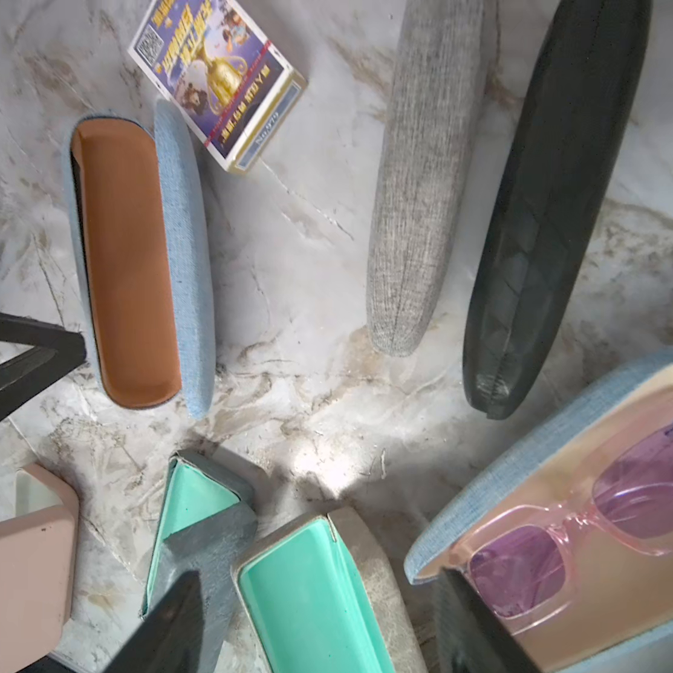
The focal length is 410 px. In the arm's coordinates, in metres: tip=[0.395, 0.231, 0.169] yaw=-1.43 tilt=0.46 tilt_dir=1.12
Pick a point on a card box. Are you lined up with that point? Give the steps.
Card box: at (219, 81)
Going straight down, the gripper lands at: (424, 400)
Error right in the image ~ -0.112 m
Error up in the image ~ 0.158 m
Image right, in the arm's axes = (cos(yaw), sin(yaw)) = (cos(-1.43), sin(-1.43)) = (0.140, -0.990)
Image up, in the arm's axes = (-sin(yaw), cos(yaw)) = (0.990, 0.140)
Move = error right * image right + error up * image up = -0.112 * (0.140, -0.990) + 0.158 * (0.990, 0.140) = (0.141, 0.133) m
Target = tip + move = (0.395, 0.231) + (0.141, 0.133) = (0.536, 0.364) m
Distance to move = sqrt(0.141**2 + 0.133**2) = 0.194 m
Lined up (within 0.02 m)? 0.194 >= 0.02, so no
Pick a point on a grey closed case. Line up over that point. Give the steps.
Grey closed case: at (427, 189)
Going straight down, the gripper lands at: (424, 400)
Error right in the image ~ 0.005 m
Error up in the image ~ 0.096 m
Image right, in the arm's axes = (cos(yaw), sin(yaw)) = (cos(-1.43), sin(-1.43)) = (0.140, -0.990)
Image up, in the arm's axes = (-sin(yaw), cos(yaw)) = (0.990, 0.140)
Move = error right * image right + error up * image up = 0.005 * (0.140, -0.990) + 0.096 * (0.990, 0.140) = (0.096, 0.008) m
Target = tip + move = (0.395, 0.231) + (0.096, 0.008) = (0.491, 0.239) m
Distance to move = sqrt(0.096**2 + 0.008**2) = 0.096 m
Lined up before the move (within 0.02 m)? 0.096 >= 0.02, so no
